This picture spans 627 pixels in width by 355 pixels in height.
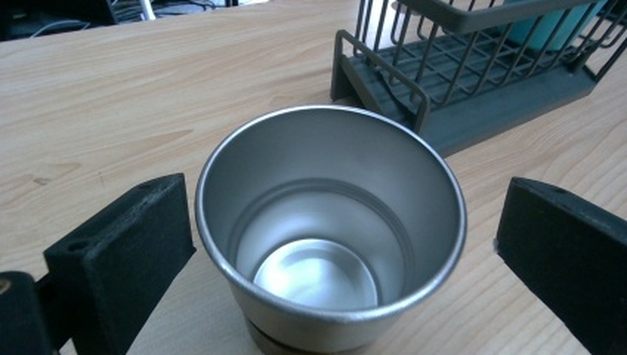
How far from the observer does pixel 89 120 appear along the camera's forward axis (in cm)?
23.3

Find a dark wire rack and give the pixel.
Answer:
[473, 67]

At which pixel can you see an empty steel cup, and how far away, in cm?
(331, 228), 16.0 cm

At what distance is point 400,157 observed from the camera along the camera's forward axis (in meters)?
0.120

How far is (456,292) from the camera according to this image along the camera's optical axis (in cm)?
16.4

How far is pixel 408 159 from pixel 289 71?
0.205m

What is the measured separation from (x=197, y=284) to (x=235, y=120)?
127 mm

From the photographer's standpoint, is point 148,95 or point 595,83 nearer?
point 148,95

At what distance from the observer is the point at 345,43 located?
335mm

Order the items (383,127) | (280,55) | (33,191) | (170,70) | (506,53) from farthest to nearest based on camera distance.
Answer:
(280,55)
(170,70)
(506,53)
(33,191)
(383,127)

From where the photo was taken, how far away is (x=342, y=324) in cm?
7.2

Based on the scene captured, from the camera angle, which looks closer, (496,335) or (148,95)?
(496,335)

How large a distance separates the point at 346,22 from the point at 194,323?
34.5 centimetres

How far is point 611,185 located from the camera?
22.1 cm

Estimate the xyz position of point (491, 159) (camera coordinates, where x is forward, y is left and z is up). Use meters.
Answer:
(0.231, -0.129, 0.014)

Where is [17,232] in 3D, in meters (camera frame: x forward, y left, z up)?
(0.171, 0.159, -0.030)

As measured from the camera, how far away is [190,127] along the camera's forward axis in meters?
0.234

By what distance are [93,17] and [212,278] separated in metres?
1.646

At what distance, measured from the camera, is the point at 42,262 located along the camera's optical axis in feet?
0.528
